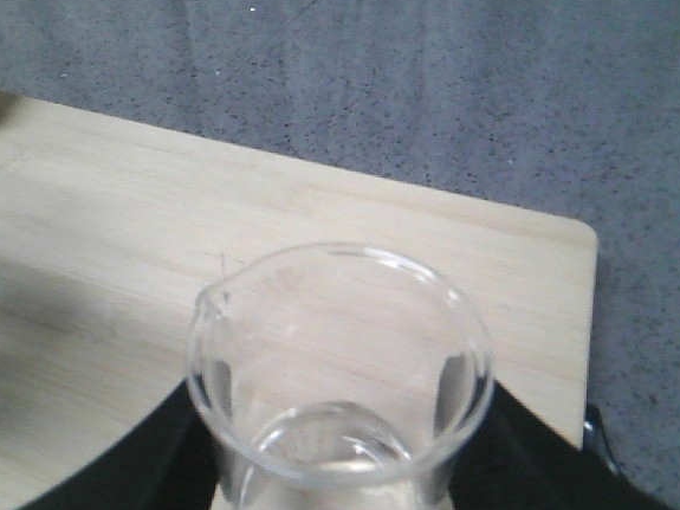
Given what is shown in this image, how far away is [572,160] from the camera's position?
0.949 ft

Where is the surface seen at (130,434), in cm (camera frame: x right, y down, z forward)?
(-3.1, 2.6, 8.6)

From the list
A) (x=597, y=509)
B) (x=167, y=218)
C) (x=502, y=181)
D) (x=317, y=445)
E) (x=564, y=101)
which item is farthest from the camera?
(x=564, y=101)

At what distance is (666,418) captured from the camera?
0.185 meters

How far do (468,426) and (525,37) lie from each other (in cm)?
36.4

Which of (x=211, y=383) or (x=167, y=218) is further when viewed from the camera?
(x=167, y=218)

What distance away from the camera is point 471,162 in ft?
0.945

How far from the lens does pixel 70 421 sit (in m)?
0.165

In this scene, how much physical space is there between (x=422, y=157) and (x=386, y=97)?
0.205ft

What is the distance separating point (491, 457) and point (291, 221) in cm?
15.1

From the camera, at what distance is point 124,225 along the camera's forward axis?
0.744 feet

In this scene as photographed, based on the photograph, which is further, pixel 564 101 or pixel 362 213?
pixel 564 101

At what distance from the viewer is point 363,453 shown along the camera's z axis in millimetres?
139

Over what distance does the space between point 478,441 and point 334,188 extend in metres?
0.162

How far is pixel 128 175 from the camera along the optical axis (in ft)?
0.818

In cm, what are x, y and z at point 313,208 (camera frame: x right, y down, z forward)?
(-1.1, -1.9, 23.4)

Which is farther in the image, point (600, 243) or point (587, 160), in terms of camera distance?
point (587, 160)

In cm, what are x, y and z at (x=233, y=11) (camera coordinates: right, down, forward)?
(-7.8, -17.9, 42.6)

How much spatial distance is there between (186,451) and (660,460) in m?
0.150

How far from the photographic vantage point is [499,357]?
18.0 centimetres

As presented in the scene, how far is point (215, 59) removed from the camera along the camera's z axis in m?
0.367

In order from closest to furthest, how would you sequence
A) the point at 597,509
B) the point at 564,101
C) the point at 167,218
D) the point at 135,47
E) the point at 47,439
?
1. the point at 597,509
2. the point at 47,439
3. the point at 167,218
4. the point at 564,101
5. the point at 135,47

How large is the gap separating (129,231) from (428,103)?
185mm
